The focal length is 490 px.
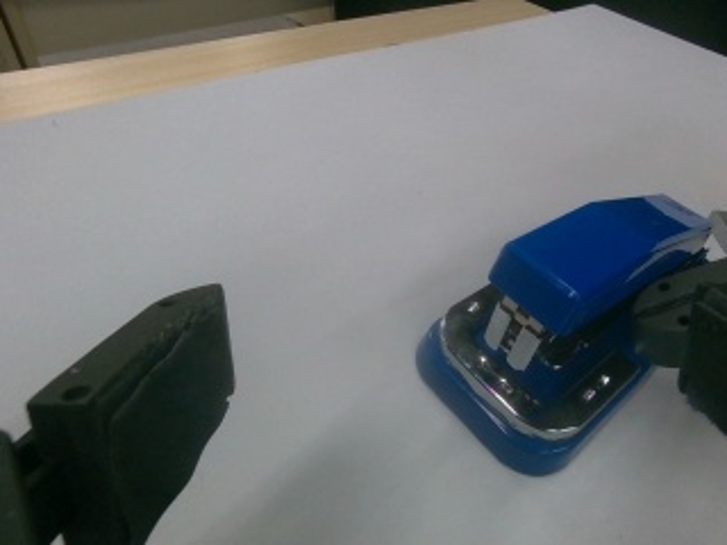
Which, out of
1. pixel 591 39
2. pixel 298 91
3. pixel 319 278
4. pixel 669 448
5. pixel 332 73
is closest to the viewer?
pixel 669 448

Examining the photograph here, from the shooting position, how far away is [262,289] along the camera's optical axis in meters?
0.180

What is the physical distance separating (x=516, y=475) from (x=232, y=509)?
0.078 m

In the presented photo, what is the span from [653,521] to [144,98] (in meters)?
0.286

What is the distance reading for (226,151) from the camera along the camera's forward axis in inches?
9.43

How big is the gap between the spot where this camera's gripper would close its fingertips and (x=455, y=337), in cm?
4.1

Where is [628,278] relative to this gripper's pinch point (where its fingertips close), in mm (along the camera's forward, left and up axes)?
(11, -50, 6)

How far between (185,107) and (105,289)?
128 millimetres

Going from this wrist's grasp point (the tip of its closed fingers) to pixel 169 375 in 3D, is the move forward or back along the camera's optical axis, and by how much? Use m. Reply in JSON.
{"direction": "back", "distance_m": 0.039}

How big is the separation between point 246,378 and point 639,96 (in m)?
0.342

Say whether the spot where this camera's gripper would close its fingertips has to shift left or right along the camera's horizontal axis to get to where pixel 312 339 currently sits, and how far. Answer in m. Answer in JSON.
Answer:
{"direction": "left", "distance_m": 0.036}

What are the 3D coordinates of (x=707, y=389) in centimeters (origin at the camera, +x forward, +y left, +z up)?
(7.8, -5.8, -2.0)

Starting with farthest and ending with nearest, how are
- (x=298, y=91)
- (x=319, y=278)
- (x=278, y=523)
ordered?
(x=298, y=91) → (x=319, y=278) → (x=278, y=523)

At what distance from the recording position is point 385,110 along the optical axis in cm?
28.6

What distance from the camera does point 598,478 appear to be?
0.455 feet

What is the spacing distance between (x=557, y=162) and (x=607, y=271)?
165 millimetres

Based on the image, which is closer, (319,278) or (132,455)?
(132,455)

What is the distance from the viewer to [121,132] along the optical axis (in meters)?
0.242

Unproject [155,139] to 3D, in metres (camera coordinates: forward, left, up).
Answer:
(0.241, 0.097, 0.063)

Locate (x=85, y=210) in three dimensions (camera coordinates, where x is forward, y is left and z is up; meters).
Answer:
(0.201, 0.108, 0.024)

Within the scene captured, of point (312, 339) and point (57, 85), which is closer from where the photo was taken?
point (312, 339)

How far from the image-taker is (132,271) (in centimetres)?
18.1

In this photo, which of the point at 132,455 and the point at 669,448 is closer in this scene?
the point at 132,455

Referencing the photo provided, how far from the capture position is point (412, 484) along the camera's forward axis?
0.134 meters

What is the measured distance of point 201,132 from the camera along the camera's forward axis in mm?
249

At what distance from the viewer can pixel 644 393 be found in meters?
0.161

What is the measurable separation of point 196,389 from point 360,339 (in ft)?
0.302
